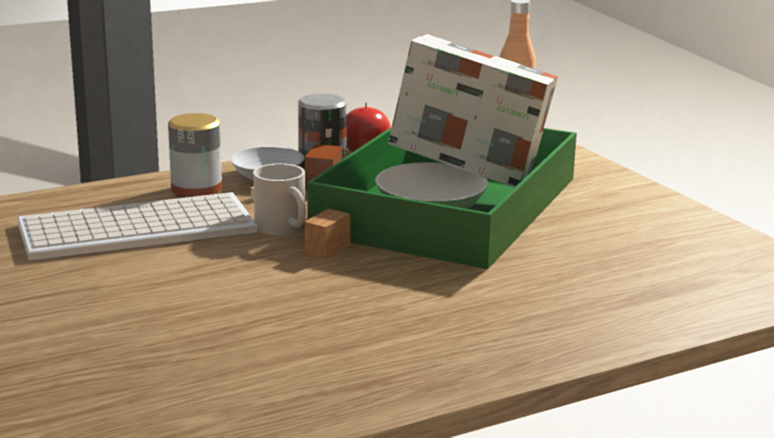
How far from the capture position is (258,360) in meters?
1.391

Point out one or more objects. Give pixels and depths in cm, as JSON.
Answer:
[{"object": "bowl", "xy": [433, 183], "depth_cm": 186.1}, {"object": "mug", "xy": [279, 199], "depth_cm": 170.5}]

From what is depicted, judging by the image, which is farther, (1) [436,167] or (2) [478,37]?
(2) [478,37]

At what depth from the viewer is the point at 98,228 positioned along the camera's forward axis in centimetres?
169.0

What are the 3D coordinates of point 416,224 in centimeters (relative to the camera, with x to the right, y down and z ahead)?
(3.8, 0.8, 165.3)

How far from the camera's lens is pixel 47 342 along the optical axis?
55.98 inches

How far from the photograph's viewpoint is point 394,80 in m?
5.261

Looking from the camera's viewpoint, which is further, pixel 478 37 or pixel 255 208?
pixel 478 37

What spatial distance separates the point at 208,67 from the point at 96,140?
2.086m

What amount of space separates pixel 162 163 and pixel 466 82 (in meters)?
2.616

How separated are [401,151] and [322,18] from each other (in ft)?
14.512

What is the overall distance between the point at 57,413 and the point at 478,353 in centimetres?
45.6

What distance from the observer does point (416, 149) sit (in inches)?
72.47

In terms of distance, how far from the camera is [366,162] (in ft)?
6.094

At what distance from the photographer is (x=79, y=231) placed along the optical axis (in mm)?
1680

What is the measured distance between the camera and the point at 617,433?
270.6 centimetres

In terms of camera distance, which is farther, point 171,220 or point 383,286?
point 171,220

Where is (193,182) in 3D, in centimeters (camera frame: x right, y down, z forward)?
(-27.7, -5.2, 183.0)
